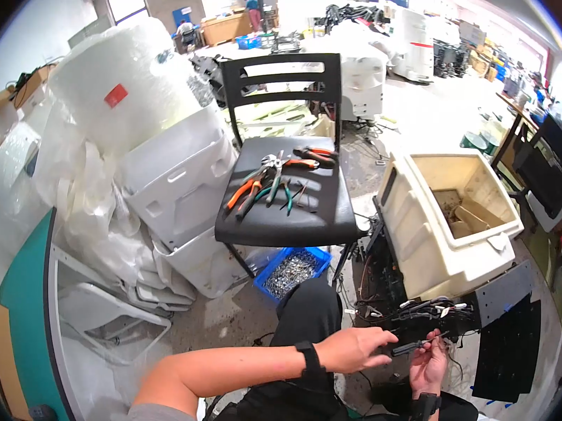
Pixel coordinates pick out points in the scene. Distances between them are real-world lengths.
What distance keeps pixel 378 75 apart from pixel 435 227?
120.0 cm

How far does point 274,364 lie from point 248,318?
0.672 m

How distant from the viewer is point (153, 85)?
501 mm

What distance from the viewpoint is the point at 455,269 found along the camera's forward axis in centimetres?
30.3

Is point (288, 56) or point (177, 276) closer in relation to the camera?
point (288, 56)

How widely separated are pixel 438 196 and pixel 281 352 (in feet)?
2.374

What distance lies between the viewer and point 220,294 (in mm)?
911

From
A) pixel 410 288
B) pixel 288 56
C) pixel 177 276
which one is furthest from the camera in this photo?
pixel 177 276

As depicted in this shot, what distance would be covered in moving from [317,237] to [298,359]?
359 millimetres

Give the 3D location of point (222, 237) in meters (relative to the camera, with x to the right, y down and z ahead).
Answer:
(-0.170, 0.078, 0.612)

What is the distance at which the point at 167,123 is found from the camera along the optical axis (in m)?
0.623

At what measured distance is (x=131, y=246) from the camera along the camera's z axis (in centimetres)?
56.9

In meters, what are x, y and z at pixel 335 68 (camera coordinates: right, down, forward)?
(0.163, -0.427, 0.534)

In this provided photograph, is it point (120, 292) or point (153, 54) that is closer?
point (153, 54)

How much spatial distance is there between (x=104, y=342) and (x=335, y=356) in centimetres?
131.8

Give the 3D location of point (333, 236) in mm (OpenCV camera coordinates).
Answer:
(140, 69, 569)

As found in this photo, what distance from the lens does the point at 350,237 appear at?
57.1 cm

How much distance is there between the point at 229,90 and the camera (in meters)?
0.601

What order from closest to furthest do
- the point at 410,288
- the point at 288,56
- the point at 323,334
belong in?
the point at 323,334 < the point at 410,288 < the point at 288,56

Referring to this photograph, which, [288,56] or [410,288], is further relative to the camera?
[288,56]

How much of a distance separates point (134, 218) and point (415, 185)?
34.84 inches

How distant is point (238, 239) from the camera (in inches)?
23.93

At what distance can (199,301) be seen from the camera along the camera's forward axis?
90.1cm
